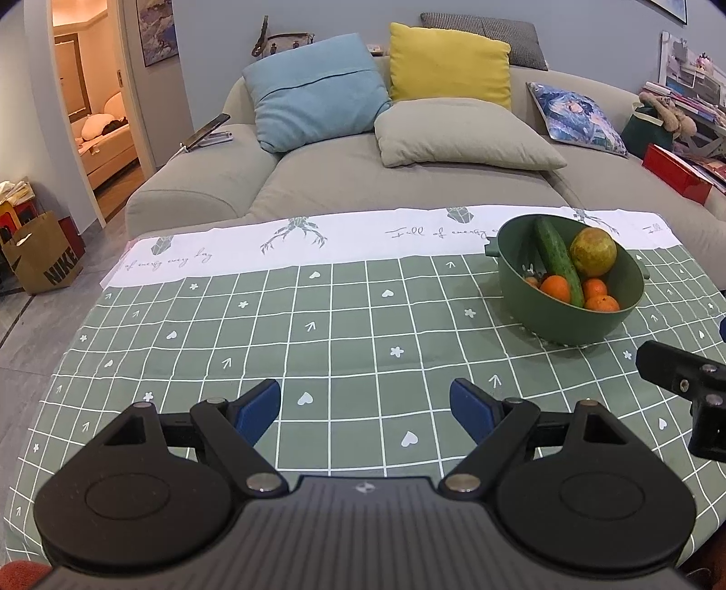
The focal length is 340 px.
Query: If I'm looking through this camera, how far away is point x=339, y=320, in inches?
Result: approx. 15.9 in
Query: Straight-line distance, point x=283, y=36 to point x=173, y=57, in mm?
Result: approx. 1522 mm
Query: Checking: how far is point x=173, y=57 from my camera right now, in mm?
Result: approx. 1709 mm
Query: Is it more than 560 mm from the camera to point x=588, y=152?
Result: yes
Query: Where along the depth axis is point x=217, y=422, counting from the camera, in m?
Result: approx. 0.082 m
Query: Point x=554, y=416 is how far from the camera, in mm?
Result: approx. 87 mm
